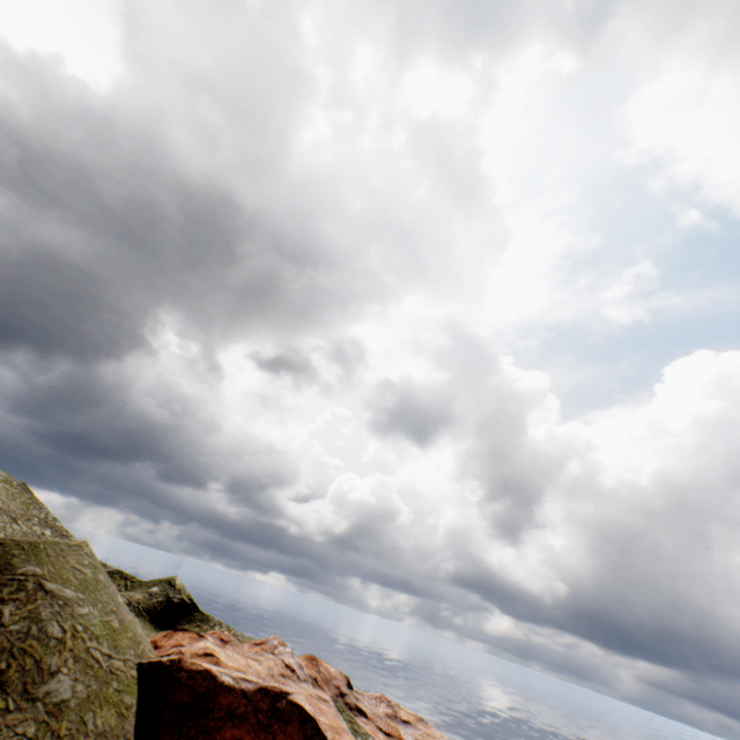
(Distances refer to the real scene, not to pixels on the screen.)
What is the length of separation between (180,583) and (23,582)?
26.1 metres

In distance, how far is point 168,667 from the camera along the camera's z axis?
2277cm

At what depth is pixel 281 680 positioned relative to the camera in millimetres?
29359

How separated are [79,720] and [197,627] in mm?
24087

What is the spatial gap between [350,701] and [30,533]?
41134 mm

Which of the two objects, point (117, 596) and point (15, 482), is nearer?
point (117, 596)

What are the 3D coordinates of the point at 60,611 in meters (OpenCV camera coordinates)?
(-17.10, 13.33, 20.45)

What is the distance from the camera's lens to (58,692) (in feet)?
57.7

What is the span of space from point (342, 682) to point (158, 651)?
20747mm

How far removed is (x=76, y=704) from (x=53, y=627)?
3995mm

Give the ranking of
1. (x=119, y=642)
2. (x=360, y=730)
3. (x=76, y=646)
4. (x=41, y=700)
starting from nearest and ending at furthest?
(x=41, y=700) → (x=76, y=646) → (x=119, y=642) → (x=360, y=730)

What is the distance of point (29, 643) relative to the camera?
1825cm

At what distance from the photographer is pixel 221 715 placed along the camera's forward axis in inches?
851

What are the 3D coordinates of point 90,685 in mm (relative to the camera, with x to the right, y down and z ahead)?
(-14386, 16233, 19062)

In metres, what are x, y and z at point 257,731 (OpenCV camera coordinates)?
(-6.56, 21.01, 21.52)

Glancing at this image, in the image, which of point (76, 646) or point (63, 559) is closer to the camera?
point (76, 646)

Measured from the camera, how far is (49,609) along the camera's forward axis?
20.0 m

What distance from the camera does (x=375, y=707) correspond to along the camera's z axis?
38969 millimetres

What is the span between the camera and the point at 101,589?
24.5 meters

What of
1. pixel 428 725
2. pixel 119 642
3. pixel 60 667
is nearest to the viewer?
pixel 60 667

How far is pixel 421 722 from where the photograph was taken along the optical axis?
138ft

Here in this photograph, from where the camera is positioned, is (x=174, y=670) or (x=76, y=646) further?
(x=174, y=670)

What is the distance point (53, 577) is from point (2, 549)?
128 inches
